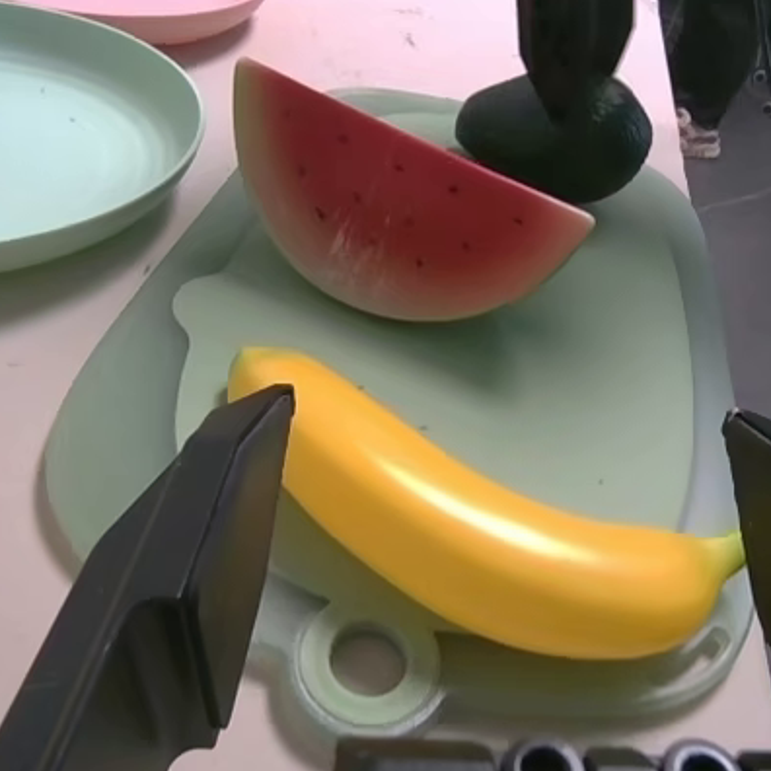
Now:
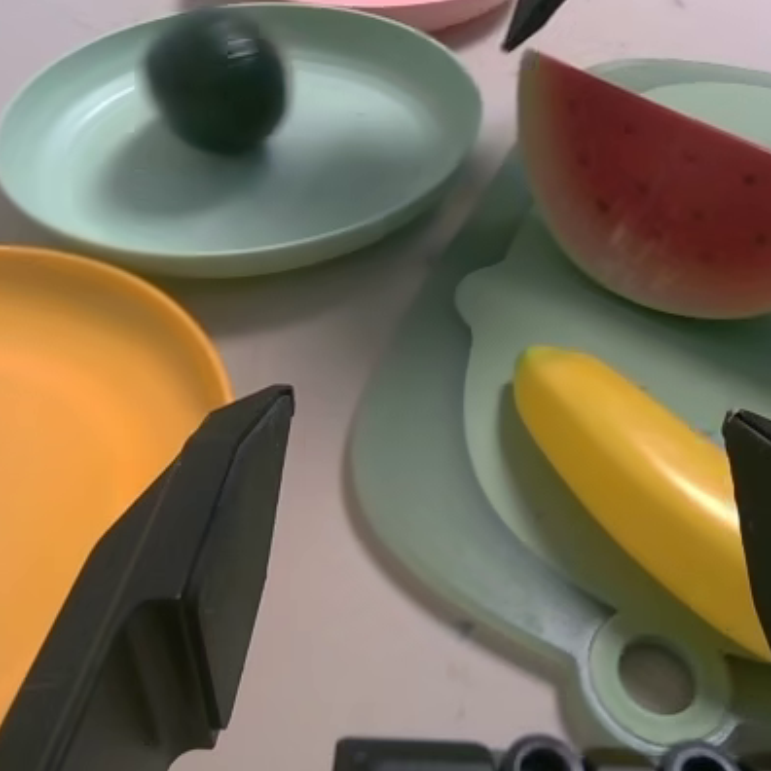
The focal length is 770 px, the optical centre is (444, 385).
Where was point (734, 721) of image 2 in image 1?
[441, 695]
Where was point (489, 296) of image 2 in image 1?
[209, 303]
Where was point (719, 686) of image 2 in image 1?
[428, 663]
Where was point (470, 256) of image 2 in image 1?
[190, 263]
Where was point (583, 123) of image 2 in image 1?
[297, 131]
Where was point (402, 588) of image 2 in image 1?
hidden
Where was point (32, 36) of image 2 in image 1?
out of view
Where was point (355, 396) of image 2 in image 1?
[54, 404]
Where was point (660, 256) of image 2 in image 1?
[377, 262]
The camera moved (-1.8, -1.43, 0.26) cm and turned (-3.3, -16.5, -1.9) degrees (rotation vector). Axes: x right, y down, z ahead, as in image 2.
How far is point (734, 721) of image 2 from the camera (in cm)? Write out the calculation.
Match in image 1: (441, 695)
Lens distortion: small
Without the rotation = (441, 695) rotated by (3.3, 16.5, 1.9) degrees = (656, 659)
Shift in x = 656 - 734 = -78 px
Pixels from centre = 656 - 444 = 212 px
Depth = (focal length * move right - pixels from centre * move ahead) / shift = (770 * (-1.8) - 212 * 0.26) / (-78) = (-1386 - 55.12) / (-78) = -1441.12 / (-78) = 18.5 cm
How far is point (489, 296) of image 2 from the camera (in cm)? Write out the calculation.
Match in image 1: (209, 303)
Lens distortion: small
Without the rotation = (209, 303) rotated by (3.3, 16.5, 1.9) degrees = (440, 258)
Shift in x = 440 - 489 = -49 px
Pixels from centre = 440 - 444 = -4 px
Depth = (focal length * move right - pixels from centre * move ahead) / shift = (770 * (-1.8) - (-4) * 0.26) / (-49) = (-1386 - (-1.04)) / (-49) = -1384.96 / (-49) = 28.3 cm
